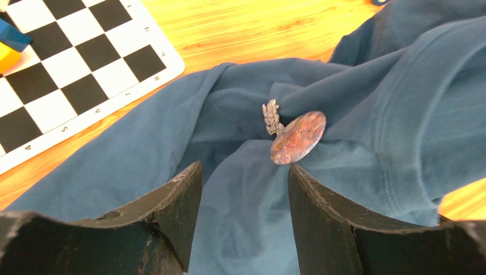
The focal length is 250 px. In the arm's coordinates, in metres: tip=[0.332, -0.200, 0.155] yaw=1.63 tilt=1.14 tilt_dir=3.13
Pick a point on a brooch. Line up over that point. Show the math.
Brooch: at (299, 136)
Spot straight below the gripper: (224, 183)
Error right in the picture ≈ 0.043 m
Error up in the picture ≈ 0.028 m
Picture right, in the arm's axes = (cos(yaw), sin(yaw)) = (cos(1.63), sin(1.63)) = (-0.059, 0.998)
Picture up, in the arm's axes = (-sin(yaw), cos(yaw)) = (-0.998, -0.059)
Move = error right · picture right + error up · picture up = 0.043 · (-0.059, 0.998) + 0.028 · (-0.998, -0.059) = (-0.030, 0.041) m
New position = tip + move = (0.332, -0.200) + (-0.030, 0.041) = (0.302, -0.159) m
Length of the move = √((-0.030)² + 0.041²) = 0.051 m
Already lined up (within 0.02 m)? 0.051 ≥ 0.02, so no
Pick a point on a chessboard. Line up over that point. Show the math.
Chessboard: at (100, 55)
Spot straight below the gripper: (224, 183)
Error right in the picture ≈ -0.149 m
Error up in the picture ≈ 0.141 m
Picture right, in the arm's axes = (cos(yaw), sin(yaw)) = (cos(1.63), sin(1.63)) = (-0.059, 0.998)
Picture up, in the arm's axes = (-sin(yaw), cos(yaw)) = (-0.998, -0.059)
Move = error right · picture right + error up · picture up = -0.149 · (-0.059, 0.998) + 0.141 · (-0.998, -0.059) = (-0.132, -0.157) m
New position = tip + move = (0.332, -0.200) + (-0.132, -0.157) = (0.200, -0.357) m
Length of the move = √((-0.132)² + (-0.157)²) = 0.205 m
Already lined up (within 0.02 m)? 0.205 ≥ 0.02, so no
